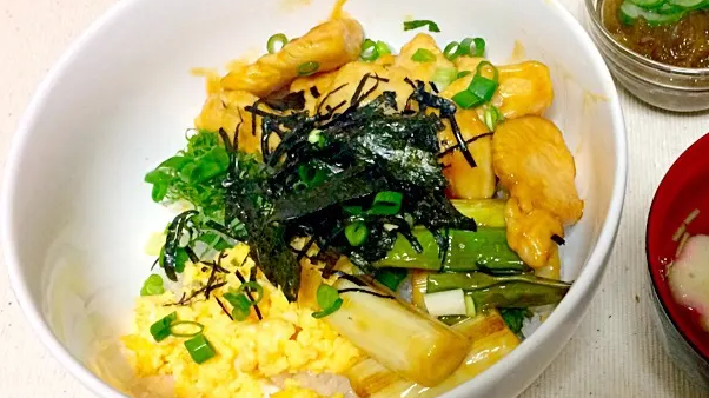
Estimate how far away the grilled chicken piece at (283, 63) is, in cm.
35.2
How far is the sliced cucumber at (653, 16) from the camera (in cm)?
38.4
